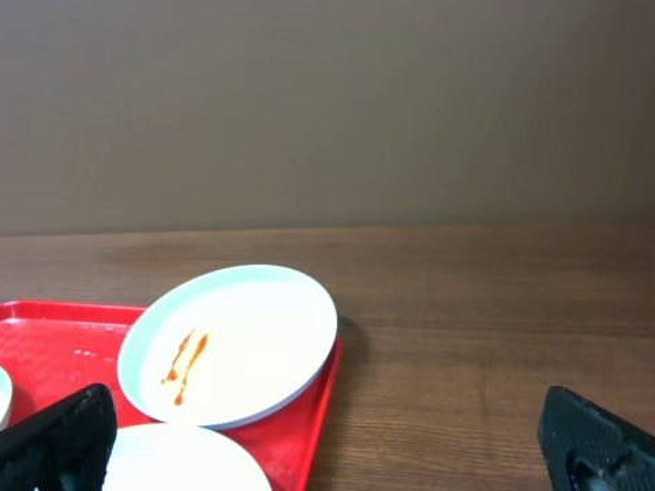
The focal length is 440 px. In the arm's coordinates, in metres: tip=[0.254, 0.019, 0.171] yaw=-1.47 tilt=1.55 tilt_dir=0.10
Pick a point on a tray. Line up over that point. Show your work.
Tray: at (53, 341)
Where the gripper would land: below the picture
Gap right in the picture ≈ -0.284 m
Gap up in the picture ≈ 0.272 m
Picture right, in the arm's axes = (cos(yaw), sin(yaw)) = (cos(-1.47), sin(-1.47)) = (0.101, -0.995)
Picture up, in the arm's axes = (-sin(yaw), cos(yaw)) = (0.995, 0.101)
Move = gap right × picture right + gap up × picture up = -0.284 × (0.101, -0.995) + 0.272 × (0.995, 0.101) = (0.242, 0.310) m
Goal = tip + move = (0.254, 0.019) + (0.242, 0.310) = (0.496, 0.329) m
Length of the move = √(0.242² + 0.310²) = 0.393 m
Lined up already (within 0.02 m)? 0.393 ≥ 0.02, so no
